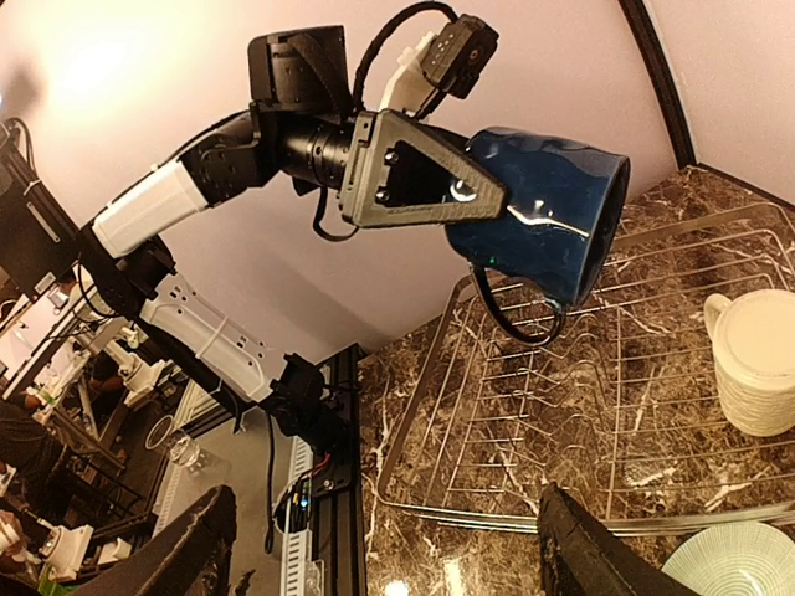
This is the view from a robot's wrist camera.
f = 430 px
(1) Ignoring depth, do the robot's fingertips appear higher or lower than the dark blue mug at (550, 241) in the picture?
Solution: lower
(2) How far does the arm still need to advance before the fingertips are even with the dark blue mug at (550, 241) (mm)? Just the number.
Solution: 121
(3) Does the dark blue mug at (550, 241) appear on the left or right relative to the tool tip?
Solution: right
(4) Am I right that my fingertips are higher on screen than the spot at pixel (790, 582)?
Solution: yes
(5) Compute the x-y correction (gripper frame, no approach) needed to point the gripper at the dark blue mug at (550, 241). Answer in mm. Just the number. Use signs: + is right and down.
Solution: 77, -30
